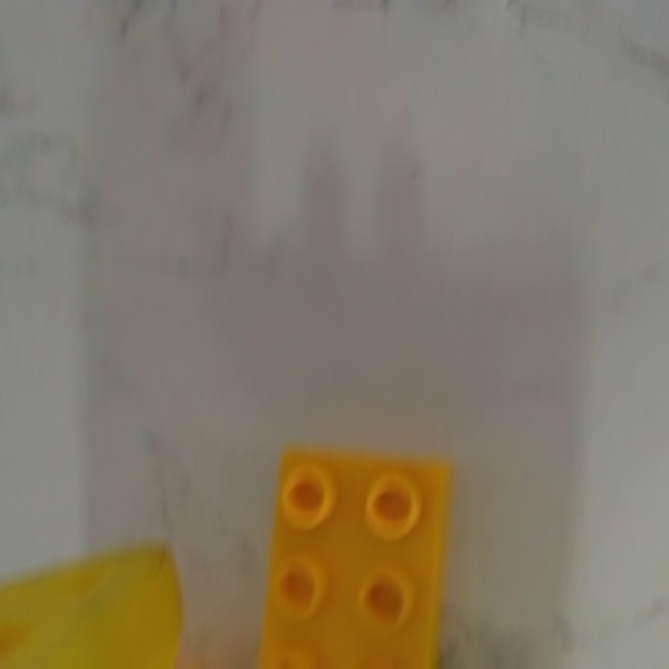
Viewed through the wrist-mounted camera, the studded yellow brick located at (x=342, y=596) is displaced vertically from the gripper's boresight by 2.7 centimeters down.
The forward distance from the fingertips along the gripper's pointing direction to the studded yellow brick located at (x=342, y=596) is 2.4 centimeters.
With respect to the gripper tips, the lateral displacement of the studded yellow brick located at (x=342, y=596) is 1.5 centimeters left.
